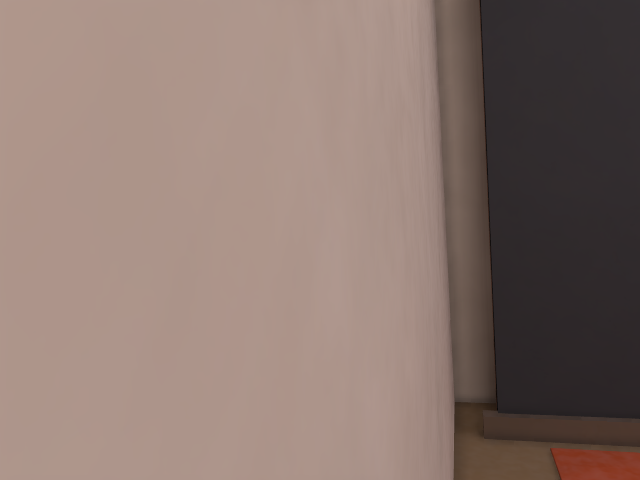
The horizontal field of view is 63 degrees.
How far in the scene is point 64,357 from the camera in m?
0.07

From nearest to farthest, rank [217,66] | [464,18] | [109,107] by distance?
[109,107], [217,66], [464,18]

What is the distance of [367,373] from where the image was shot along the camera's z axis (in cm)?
28.4

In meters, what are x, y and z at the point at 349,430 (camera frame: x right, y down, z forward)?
(0.013, 0.086, 0.235)

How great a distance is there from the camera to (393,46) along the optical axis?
488 millimetres

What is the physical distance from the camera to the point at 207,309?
0.361 ft

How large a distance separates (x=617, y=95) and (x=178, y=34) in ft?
5.89

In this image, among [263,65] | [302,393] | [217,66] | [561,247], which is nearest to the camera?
[217,66]

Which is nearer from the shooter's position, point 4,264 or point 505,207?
point 4,264

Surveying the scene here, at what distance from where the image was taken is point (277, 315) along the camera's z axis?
0.15m

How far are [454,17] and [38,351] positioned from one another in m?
2.11

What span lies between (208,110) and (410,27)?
664mm

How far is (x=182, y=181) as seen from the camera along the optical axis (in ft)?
0.34

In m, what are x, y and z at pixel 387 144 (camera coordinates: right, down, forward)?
(0.054, -0.076, 0.412)

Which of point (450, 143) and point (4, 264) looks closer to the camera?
point (4, 264)

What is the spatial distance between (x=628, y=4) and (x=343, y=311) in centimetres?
176.1

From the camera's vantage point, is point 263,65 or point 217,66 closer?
point 217,66

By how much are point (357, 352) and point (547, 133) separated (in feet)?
5.26

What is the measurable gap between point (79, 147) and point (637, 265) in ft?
6.10

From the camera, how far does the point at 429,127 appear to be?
1102 mm

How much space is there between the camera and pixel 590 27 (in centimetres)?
158.2

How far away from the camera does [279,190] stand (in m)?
0.16

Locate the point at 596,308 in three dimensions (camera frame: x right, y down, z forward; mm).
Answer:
(887, 220, 1665)
